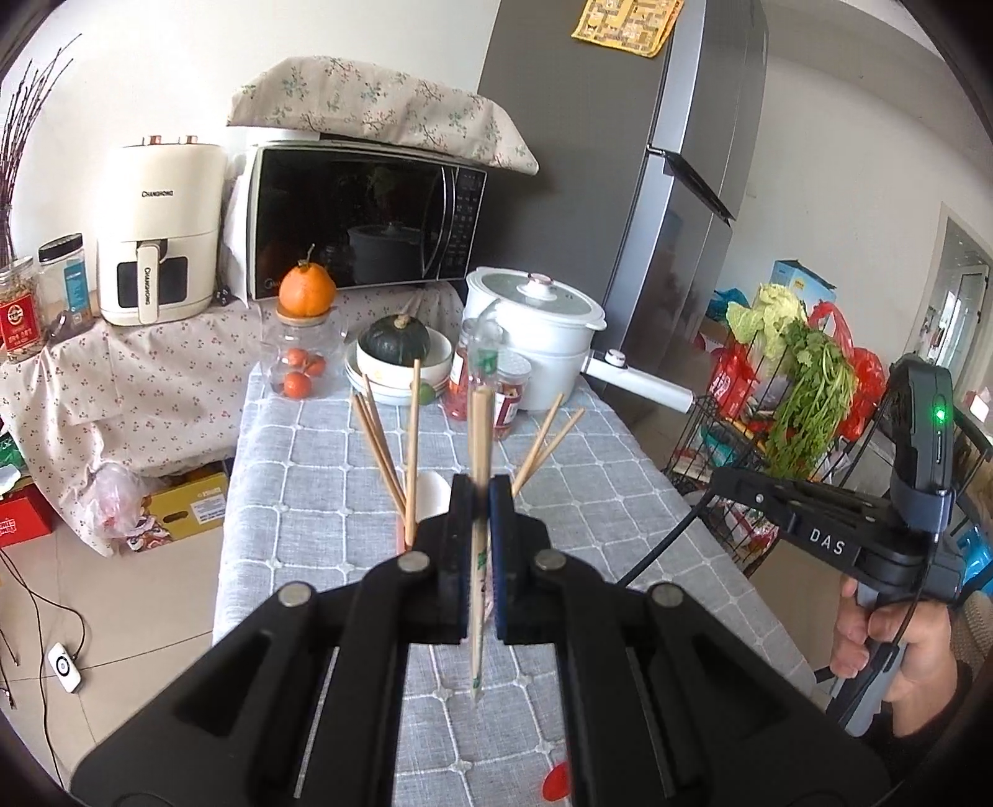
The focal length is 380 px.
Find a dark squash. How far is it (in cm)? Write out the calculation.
Position in the image: (398, 337)
Opposite edges: (369, 327), (428, 351)
Span in pixels = √((428 - 369)² + (351 - 327)²) = 64 px
Physical span ≈ 9.9 cm
Depth = focal length · physical span / span in pixels = 380 · 9.9 / 64 = 58.8 cm
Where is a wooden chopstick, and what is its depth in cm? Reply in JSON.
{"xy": [411, 464], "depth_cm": 26.2}
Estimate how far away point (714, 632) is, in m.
0.05
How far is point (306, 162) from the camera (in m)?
0.45
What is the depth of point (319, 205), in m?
0.51
